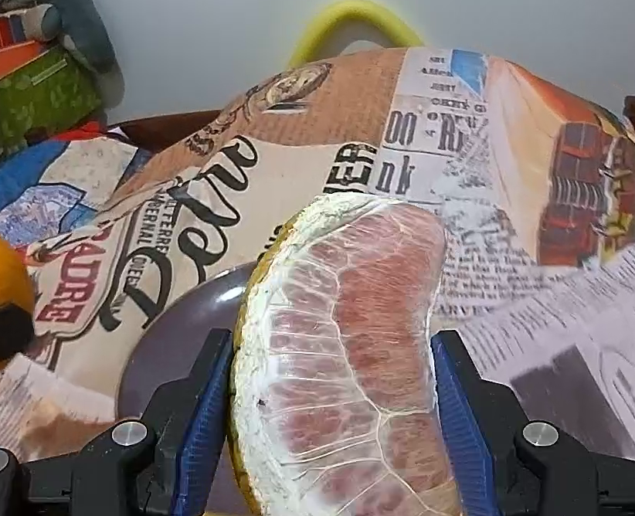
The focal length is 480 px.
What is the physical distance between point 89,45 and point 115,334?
146.2 cm

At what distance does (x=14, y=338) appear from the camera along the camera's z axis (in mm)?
141

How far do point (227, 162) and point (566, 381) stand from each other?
1.233 feet

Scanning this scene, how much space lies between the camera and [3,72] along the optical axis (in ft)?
3.915

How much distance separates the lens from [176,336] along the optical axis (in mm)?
312

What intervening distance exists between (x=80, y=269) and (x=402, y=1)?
1.207 m

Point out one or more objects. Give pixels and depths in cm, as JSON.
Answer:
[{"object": "pomelo wedge", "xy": [352, 395], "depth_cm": 10.1}, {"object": "dark plate", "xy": [174, 341], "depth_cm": 30.9}]

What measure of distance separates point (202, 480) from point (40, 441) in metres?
0.223

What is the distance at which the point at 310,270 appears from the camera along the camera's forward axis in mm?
120

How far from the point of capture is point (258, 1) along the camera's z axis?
51.45 inches

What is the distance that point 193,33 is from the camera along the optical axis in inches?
55.76

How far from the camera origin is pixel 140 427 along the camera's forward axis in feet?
0.260

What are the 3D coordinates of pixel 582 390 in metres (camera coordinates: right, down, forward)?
(0.153, 0.080, 0.241)

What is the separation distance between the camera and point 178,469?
0.072m

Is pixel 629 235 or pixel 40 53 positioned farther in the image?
pixel 40 53

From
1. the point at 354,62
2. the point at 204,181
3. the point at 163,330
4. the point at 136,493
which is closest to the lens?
the point at 136,493

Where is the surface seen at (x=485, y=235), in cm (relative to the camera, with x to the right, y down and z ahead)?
(13.4, -1.7, 36.7)
